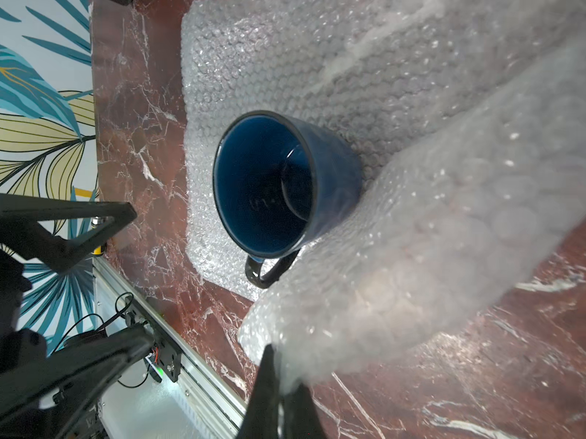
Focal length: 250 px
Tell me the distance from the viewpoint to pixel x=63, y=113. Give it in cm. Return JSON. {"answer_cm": 49.8}
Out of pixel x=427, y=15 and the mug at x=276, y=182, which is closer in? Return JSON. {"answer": "pixel x=427, y=15"}
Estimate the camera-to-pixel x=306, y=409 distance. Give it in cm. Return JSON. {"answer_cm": 6.5}
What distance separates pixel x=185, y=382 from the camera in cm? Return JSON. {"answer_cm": 43.1}
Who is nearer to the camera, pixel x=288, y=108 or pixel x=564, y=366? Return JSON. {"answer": "pixel x=564, y=366"}
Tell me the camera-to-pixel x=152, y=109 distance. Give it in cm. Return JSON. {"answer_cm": 37.0}
